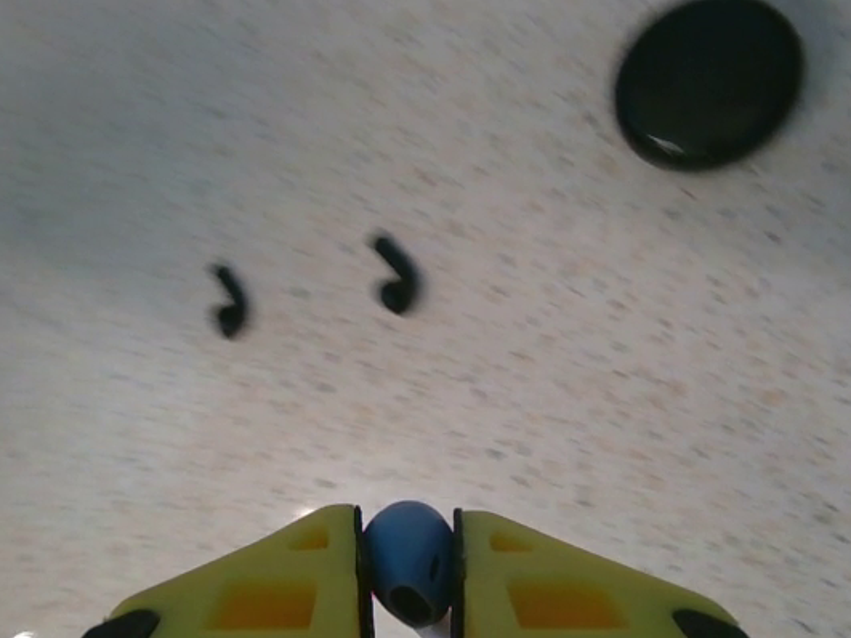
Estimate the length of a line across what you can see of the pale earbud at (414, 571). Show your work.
True size ≈ 1.6 cm
Opposite edges: (402, 501), (425, 627)
Size in the image = √((425 − 402)² + (627 − 501)²) = 128 px
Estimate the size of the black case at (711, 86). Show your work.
True size ≈ 4.6 cm
Opposite edges: (650, 24), (766, 141)
Size in the image = √((766 − 650)² + (141 − 24)²) = 165 px
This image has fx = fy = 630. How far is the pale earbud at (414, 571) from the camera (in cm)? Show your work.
Distance = focal length × true size / size in the image = 630 × 1.6 / 128 = 7.9 cm
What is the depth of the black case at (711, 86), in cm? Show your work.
Distance = focal length × true size / size in the image = 630 × 4.6 / 165 = 17.6 cm
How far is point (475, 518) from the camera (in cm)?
8.5
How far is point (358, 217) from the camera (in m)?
0.24
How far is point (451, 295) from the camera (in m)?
0.22
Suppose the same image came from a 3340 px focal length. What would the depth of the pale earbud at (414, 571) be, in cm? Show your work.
Distance = focal length × true size / size in the image = 3340 × 1.6 / 128 = 41.8 cm
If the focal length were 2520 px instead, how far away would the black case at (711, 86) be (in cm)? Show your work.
Distance = focal length × true size / size in the image = 2520 × 4.6 / 165 = 70.3 cm
